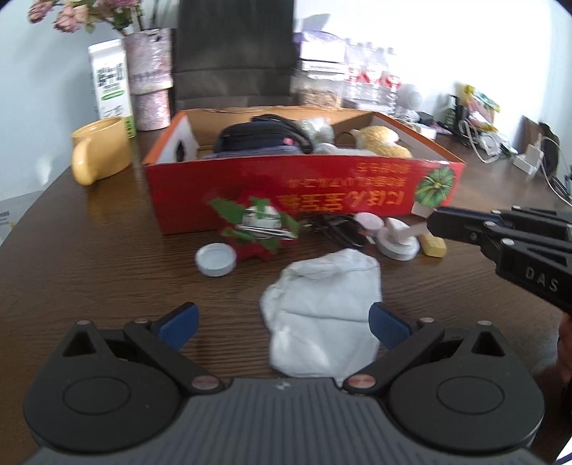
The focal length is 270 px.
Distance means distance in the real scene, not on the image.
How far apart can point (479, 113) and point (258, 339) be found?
3.298 feet

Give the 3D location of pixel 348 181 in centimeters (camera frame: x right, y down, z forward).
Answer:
(5.8, -5.1, 23.2)

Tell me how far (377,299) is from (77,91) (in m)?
0.839

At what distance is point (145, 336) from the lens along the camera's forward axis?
0.079m

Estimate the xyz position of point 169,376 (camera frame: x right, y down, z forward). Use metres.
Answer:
(-0.031, 0.038, 0.062)

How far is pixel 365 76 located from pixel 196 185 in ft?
1.963

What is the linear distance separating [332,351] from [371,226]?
135 millimetres

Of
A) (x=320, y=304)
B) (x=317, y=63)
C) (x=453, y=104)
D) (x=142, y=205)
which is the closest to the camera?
(x=320, y=304)

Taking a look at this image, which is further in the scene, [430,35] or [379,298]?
[430,35]

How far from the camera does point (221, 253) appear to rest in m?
0.203

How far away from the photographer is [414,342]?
7.6 centimetres

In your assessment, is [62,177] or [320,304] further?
[62,177]

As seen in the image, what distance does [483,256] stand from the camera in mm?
230

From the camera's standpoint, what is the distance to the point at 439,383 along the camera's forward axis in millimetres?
51

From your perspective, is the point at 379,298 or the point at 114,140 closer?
the point at 379,298

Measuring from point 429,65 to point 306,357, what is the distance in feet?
2.858

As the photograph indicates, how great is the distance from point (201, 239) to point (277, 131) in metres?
0.130

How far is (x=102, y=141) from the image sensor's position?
0.299 meters

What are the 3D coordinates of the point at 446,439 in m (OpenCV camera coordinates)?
(0.032, 0.040, 0.034)

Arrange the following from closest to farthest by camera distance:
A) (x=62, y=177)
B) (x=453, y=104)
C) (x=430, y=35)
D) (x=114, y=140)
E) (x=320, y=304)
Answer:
1. (x=320, y=304)
2. (x=114, y=140)
3. (x=62, y=177)
4. (x=430, y=35)
5. (x=453, y=104)

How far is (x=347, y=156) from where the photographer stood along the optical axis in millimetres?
214

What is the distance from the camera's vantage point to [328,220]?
230 millimetres

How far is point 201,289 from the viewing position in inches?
7.34
